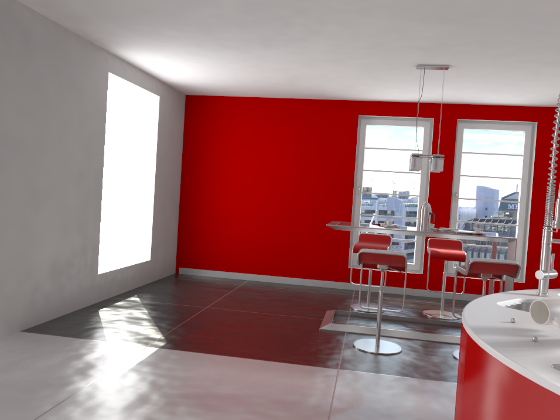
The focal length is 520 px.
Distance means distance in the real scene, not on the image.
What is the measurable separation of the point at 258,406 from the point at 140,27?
10.6 feet

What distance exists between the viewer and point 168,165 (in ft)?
23.2

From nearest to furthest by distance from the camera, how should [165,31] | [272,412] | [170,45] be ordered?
[272,412], [165,31], [170,45]

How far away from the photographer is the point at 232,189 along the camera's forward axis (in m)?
7.44

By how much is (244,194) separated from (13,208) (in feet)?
12.1

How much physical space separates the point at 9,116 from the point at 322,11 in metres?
2.49

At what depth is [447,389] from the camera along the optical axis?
3543 millimetres

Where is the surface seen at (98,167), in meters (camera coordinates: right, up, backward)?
(-1.85, 0.43, -5.30)

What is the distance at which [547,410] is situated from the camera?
3.82ft

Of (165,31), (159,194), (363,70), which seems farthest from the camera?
(159,194)

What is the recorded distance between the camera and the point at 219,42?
4738mm

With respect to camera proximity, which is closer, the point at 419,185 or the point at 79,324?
the point at 79,324

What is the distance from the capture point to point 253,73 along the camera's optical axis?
5887 mm

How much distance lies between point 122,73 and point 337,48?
2428mm

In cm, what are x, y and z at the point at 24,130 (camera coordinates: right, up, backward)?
(-204, 63, -416)

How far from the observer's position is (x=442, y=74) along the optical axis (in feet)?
17.5

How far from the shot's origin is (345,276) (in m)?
7.18

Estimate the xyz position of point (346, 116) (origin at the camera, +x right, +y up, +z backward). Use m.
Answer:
(0.91, 1.29, -7.13)

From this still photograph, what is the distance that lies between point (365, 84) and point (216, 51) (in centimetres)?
193

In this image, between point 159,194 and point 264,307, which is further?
point 159,194

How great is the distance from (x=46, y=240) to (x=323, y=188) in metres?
3.79

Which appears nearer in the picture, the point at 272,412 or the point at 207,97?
the point at 272,412

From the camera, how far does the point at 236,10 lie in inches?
152
